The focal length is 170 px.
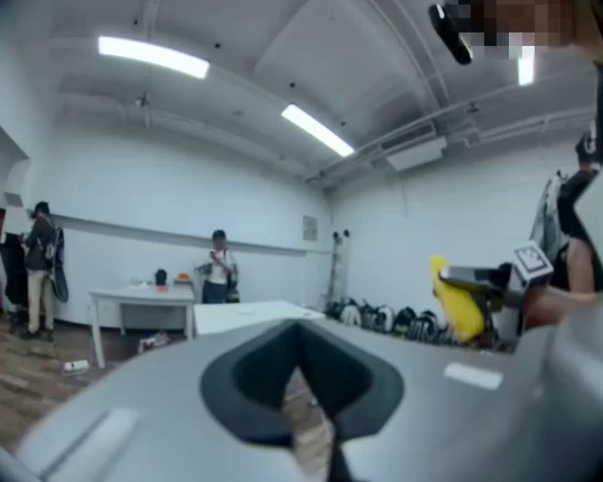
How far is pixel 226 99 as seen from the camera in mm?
1890

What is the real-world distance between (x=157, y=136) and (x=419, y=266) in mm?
4906

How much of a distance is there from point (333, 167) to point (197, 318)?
11.624 feet

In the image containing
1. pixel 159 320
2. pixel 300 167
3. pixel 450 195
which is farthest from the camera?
pixel 300 167

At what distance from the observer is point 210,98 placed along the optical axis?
1.815 meters

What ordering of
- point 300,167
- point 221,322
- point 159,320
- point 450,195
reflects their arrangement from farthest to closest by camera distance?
1. point 300,167
2. point 450,195
3. point 159,320
4. point 221,322

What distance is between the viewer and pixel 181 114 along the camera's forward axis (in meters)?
1.814

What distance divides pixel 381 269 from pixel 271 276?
7.034ft

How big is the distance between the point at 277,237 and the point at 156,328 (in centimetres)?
255.4

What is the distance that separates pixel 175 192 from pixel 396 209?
3875 millimetres

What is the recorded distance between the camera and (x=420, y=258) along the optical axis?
2622mm

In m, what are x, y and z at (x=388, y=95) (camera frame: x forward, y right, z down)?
(1.664, 1.165, -1.900)

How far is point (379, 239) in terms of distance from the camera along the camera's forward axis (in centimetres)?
325.5

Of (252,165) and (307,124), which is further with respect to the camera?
(252,165)

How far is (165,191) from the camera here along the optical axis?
2.043 metres

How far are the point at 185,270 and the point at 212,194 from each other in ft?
4.227

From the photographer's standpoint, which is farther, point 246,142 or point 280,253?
point 280,253

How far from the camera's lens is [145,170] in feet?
6.025

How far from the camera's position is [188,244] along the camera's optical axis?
230.4 centimetres

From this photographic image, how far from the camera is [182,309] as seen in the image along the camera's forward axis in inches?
83.35

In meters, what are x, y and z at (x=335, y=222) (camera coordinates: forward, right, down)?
(4.174, 0.858, -0.462)

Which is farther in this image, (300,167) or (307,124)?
(300,167)

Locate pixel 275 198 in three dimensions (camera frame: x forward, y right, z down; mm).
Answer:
(3283, -525, -842)
